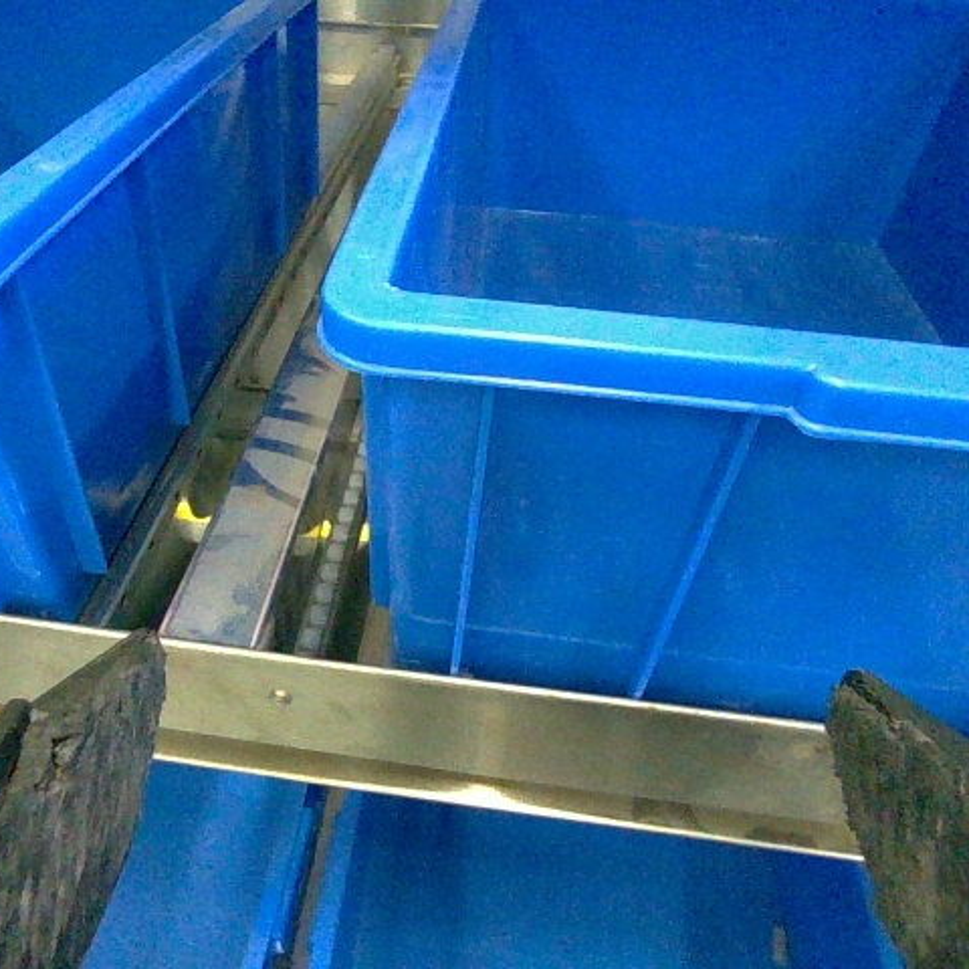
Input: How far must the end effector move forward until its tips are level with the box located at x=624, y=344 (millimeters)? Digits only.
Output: 95
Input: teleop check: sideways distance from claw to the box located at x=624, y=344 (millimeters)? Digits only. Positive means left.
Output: -37
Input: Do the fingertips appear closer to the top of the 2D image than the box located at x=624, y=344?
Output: no
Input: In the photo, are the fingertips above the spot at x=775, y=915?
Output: yes
